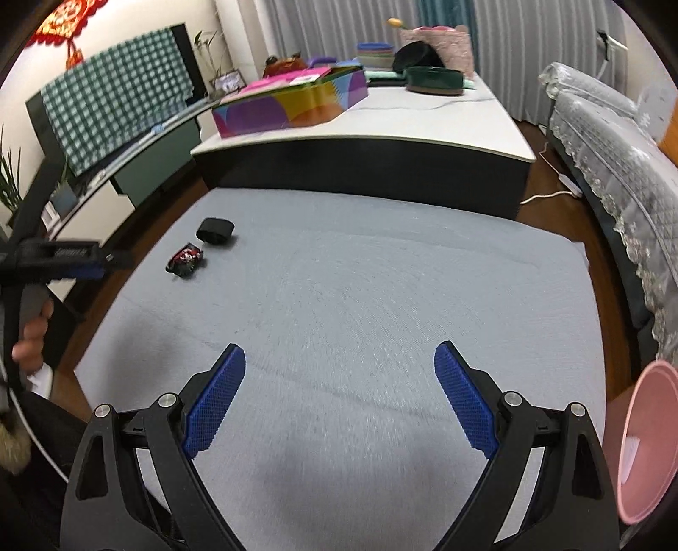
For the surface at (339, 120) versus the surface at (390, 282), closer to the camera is the surface at (390, 282).
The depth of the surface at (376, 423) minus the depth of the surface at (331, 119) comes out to -17.1 cm.
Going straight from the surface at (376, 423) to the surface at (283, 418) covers 7.9 cm.
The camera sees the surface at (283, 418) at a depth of 19.7 cm.
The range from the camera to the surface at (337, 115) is 36.6 cm.
